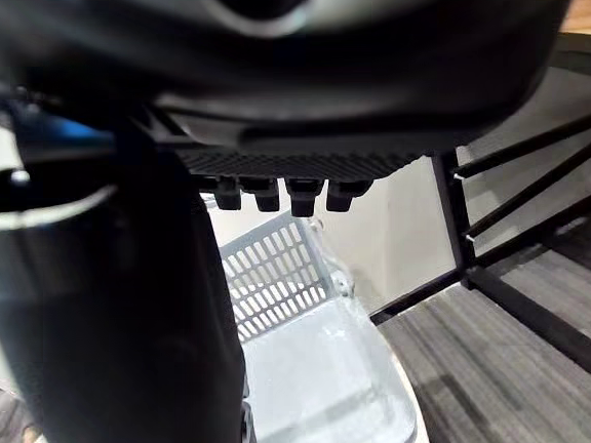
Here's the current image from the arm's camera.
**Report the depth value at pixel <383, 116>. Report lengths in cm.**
Approximately 5.9 cm.

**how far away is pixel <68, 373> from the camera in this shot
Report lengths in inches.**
About 2.5 in.

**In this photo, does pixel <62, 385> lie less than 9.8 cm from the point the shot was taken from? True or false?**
true

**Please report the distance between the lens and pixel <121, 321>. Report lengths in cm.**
6.6 cm.

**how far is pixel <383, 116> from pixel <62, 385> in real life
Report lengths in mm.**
Somewhere around 84 mm.

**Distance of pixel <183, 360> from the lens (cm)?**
Close to 7.4 cm.

